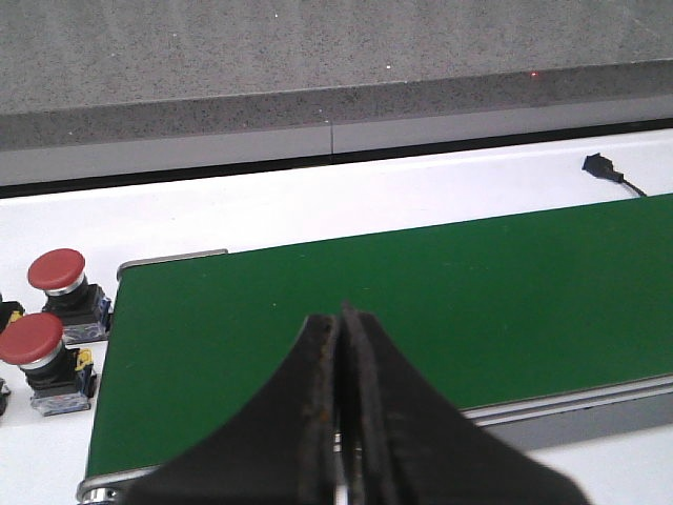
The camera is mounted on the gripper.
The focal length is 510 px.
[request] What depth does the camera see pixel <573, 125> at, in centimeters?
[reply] 59.7 cm
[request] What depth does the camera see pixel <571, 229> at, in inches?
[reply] 15.5 in
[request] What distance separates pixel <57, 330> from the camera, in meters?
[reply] 0.331 m
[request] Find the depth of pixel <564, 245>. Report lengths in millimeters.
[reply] 382 mm
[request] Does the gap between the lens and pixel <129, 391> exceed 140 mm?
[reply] yes
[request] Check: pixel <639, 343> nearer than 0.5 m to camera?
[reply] yes
